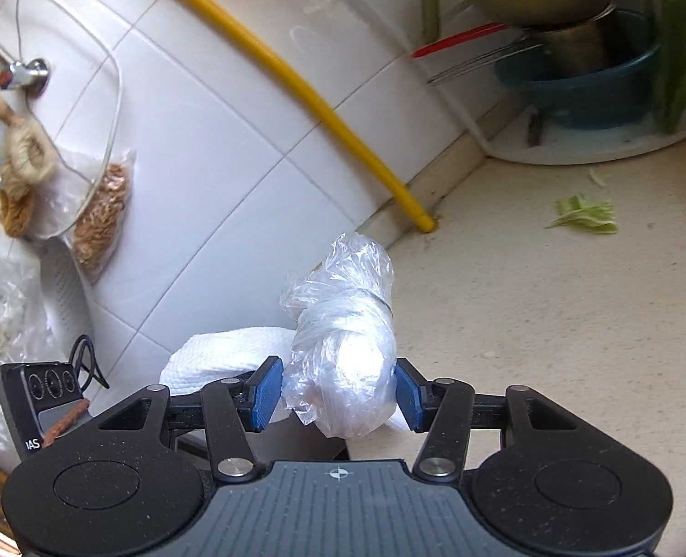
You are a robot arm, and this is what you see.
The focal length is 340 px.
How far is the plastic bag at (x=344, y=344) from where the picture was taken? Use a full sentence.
The distance between the lens and the plastic bag at (x=344, y=344) is 5.0 inches.
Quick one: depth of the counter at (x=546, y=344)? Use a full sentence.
The image puts the counter at (x=546, y=344) at a depth of 8.4 inches.
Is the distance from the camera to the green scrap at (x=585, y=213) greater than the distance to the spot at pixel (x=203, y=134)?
No
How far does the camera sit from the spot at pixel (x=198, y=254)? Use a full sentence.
The camera is separated from the spot at pixel (x=198, y=254) by 15.0 inches.
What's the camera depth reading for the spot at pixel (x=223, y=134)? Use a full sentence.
From the viewpoint of this photo, the spot at pixel (x=223, y=134) is 12.5 inches away.
